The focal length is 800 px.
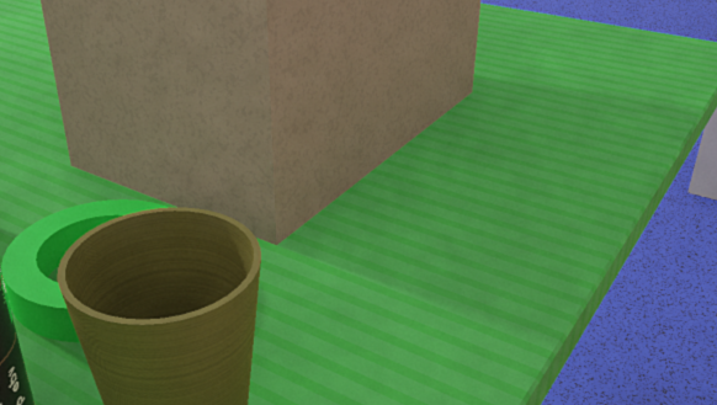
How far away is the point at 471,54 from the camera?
712 millimetres

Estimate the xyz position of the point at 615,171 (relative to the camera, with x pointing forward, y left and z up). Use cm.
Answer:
(61.3, -19.1, 2.3)

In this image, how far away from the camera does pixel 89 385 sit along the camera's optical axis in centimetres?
40.5

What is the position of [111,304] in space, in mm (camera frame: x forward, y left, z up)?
(356, 112, -46)

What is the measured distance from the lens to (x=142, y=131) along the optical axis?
0.542 m

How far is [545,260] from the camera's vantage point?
51.1 cm

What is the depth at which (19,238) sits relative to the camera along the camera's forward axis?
477 mm

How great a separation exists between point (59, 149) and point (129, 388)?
37.1 cm

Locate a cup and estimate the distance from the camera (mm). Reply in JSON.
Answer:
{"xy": [171, 362], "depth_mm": 303}

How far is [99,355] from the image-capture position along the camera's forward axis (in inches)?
12.08

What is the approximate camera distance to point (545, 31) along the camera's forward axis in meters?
0.885

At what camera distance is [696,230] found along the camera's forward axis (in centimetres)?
227.0

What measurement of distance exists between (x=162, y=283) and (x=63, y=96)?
0.873 feet
